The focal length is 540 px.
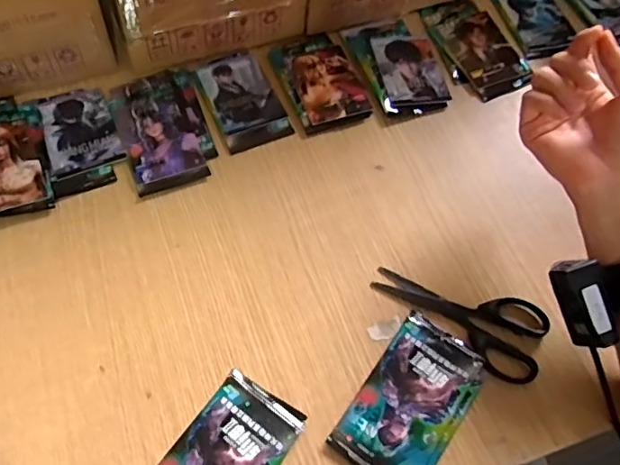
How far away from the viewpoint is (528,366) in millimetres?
467

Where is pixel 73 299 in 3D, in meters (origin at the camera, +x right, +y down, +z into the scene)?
(-0.208, 0.059, 0.464)

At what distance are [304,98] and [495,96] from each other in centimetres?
21.8

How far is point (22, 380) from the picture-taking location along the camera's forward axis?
430 mm

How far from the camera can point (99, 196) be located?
51.5 centimetres

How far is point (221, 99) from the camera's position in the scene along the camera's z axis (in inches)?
22.76

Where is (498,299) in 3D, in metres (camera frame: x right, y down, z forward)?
(0.169, 0.060, 0.492)

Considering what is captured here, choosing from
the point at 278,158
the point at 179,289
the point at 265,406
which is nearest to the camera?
the point at 265,406

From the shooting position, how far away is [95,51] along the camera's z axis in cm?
55.1

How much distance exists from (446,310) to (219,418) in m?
0.218

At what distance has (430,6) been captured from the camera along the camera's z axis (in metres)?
0.677

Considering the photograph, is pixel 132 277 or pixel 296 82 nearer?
pixel 132 277

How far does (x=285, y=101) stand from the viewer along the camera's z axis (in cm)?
58.2

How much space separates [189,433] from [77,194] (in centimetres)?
25.4

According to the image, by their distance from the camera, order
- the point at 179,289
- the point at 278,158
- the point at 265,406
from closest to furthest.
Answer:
the point at 265,406
the point at 179,289
the point at 278,158

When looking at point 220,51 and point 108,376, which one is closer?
point 108,376

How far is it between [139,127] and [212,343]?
0.240m

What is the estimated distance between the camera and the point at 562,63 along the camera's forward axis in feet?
1.485

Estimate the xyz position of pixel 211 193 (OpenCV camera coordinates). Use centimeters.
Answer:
(-9.8, -3.9, 52.8)

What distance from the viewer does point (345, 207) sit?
0.535 m

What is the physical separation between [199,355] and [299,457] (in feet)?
0.380

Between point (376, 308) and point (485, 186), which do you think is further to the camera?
point (485, 186)

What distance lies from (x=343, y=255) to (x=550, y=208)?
21.7 centimetres
